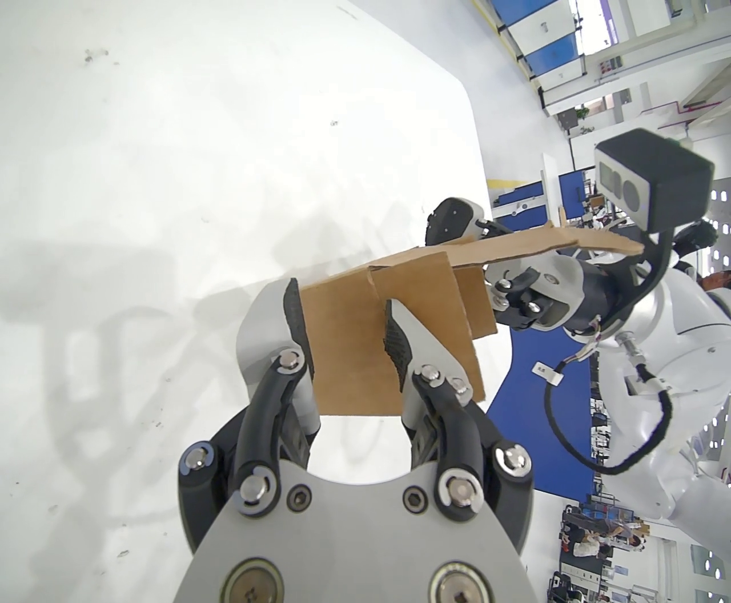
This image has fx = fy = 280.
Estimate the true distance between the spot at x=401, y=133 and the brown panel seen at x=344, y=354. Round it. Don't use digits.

Twelve inches.

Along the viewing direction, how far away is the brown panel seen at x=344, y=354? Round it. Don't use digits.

Six inches.

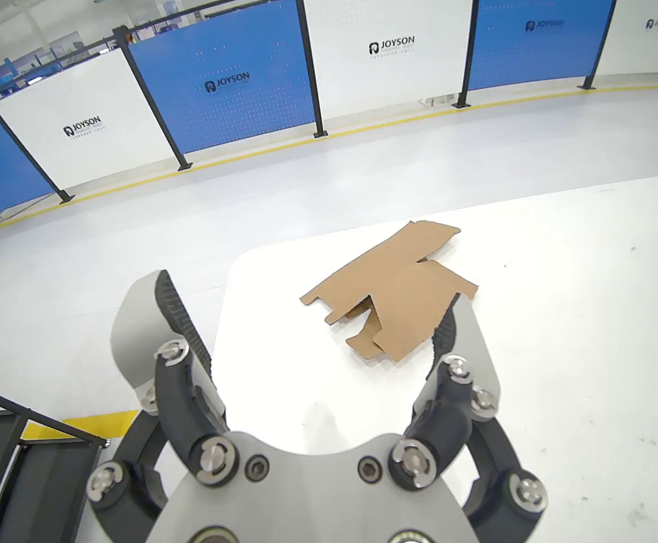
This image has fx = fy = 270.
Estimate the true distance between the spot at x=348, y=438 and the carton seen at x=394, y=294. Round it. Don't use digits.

Seven inches.

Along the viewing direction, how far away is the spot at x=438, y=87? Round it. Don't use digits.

Ninety-six inches.

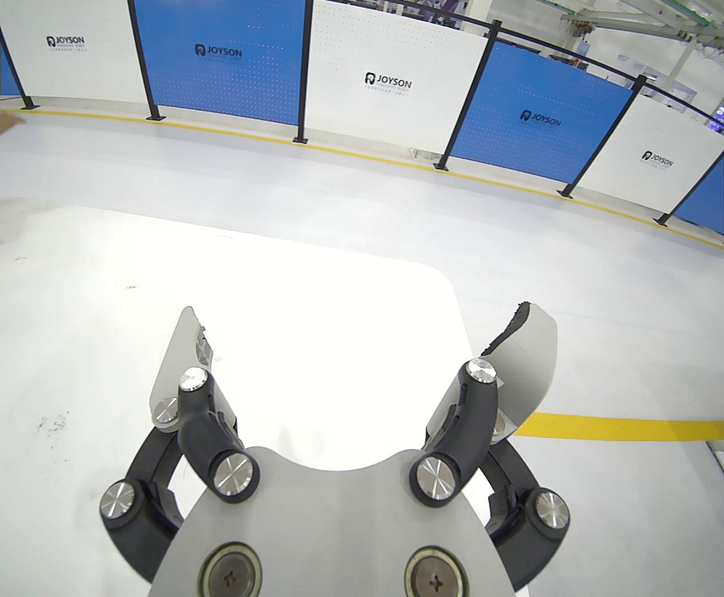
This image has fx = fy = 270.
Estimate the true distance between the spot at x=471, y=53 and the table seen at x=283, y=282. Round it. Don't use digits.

One hundred seven inches.

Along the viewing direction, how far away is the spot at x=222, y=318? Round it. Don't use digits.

Thirteen inches.

